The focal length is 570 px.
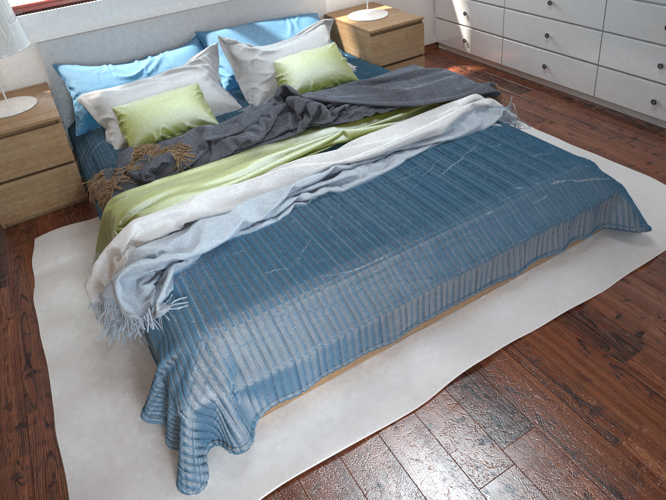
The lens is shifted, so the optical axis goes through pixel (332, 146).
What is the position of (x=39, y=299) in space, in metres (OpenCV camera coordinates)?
(-1.23, 0.64, 2.38)

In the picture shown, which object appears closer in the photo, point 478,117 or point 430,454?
point 430,454

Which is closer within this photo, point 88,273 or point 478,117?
point 88,273

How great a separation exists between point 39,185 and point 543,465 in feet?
8.44

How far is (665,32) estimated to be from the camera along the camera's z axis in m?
2.99

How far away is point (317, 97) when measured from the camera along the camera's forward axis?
283 cm

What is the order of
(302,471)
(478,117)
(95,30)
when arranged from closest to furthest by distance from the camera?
(302,471) → (478,117) → (95,30)

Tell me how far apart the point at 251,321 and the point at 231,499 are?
479 millimetres

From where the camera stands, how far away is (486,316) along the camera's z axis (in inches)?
81.8

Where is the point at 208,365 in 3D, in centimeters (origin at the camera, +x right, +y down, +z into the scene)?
(-37, 65, 169)

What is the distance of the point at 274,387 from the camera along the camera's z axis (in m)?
1.75

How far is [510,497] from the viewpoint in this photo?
60.0 inches

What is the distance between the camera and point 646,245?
2340mm

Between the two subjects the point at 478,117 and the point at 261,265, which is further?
the point at 478,117

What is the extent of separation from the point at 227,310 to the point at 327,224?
1.74 ft

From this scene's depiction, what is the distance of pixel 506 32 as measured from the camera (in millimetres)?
3975

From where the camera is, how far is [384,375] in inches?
74.9

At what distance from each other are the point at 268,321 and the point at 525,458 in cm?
84

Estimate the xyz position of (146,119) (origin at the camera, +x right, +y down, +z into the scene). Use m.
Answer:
(-0.94, -0.14, 2.88)

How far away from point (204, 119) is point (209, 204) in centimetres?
83

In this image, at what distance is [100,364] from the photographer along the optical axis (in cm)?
202

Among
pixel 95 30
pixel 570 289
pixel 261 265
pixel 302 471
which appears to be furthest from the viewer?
pixel 95 30

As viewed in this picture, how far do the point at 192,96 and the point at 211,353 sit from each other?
1634mm
